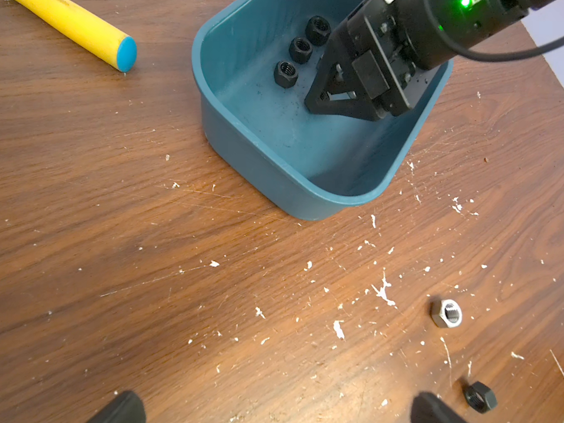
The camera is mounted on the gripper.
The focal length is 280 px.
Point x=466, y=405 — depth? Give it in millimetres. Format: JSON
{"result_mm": 243}
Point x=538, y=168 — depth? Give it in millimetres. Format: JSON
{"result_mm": 405}
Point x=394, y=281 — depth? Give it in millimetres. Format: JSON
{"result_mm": 262}
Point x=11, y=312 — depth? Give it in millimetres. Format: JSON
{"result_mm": 161}
